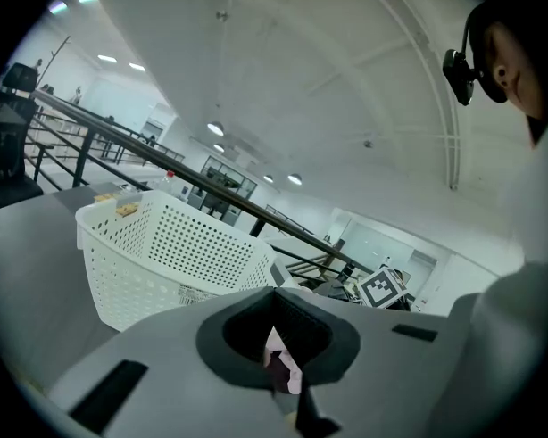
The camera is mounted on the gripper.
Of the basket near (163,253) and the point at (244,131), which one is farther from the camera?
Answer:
The point at (244,131).
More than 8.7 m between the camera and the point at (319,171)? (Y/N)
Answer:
N.
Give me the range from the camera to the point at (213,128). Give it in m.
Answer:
3.24 m.
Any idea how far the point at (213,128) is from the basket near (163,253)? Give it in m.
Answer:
4.20 m.
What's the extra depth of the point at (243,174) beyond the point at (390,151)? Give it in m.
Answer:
4.16 m.
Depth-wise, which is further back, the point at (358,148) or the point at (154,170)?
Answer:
The point at (154,170).
